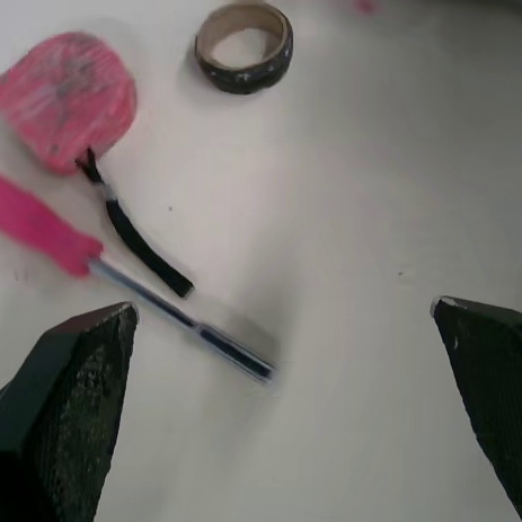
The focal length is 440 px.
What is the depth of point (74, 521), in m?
0.066
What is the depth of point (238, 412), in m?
0.154
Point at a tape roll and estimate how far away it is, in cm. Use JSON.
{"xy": [230, 19], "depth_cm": 18.8}
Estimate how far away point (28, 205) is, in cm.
18.0
